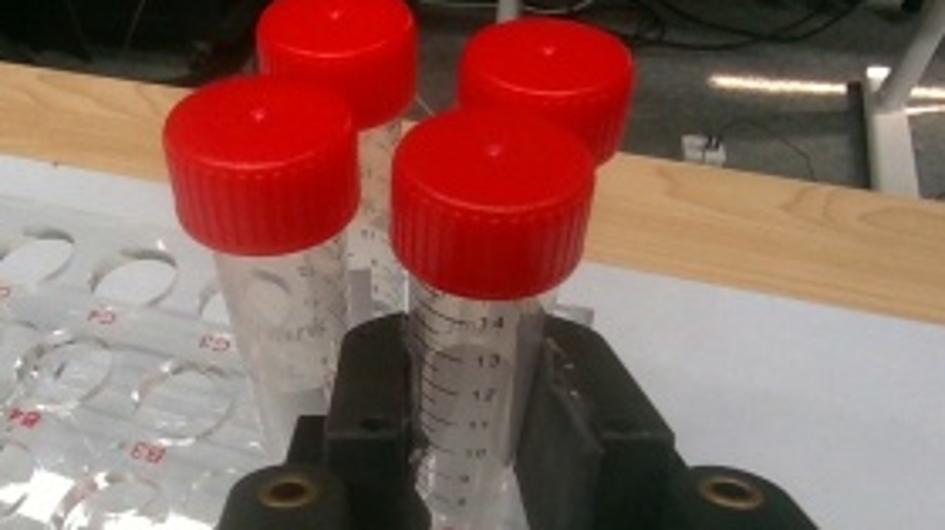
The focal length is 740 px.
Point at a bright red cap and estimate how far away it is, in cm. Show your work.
Location: (491, 180)
Edges: (393, 204), (588, 204)
Span in pixels = 588 - 393 = 195 px
Real span ~ 1.6 cm
Distance from the camera = focal length * real span / span in pixels = 740 * 1.6 / 195 = 6.1 cm
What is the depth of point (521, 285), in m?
0.062
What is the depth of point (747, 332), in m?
0.225
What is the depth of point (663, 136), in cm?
137.5
